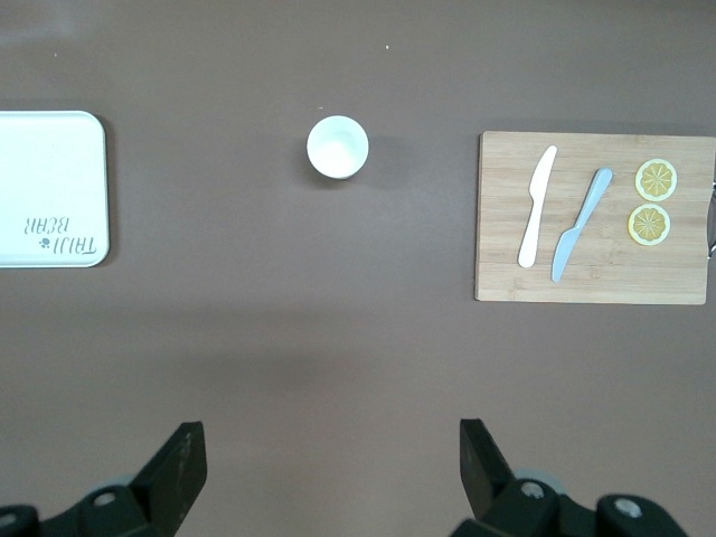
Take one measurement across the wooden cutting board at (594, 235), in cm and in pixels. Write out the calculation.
Physical size ≈ 23.7 cm
Edge pixels: (593, 302), (597, 134)
Apparent size = sqrt((597 - 593)^2 + (302 - 134)^2) = 168 px
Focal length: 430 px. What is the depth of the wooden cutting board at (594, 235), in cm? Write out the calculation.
Distance from the camera = focal length * physical size / apparent size = 430 * 23.7 / 168 = 60.7 cm
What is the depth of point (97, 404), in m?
0.639
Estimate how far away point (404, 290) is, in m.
0.629
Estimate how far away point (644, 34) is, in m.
0.608
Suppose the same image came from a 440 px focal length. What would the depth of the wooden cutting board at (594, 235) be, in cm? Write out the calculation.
Distance from the camera = focal length * physical size / apparent size = 440 * 23.7 / 168 = 62.1 cm
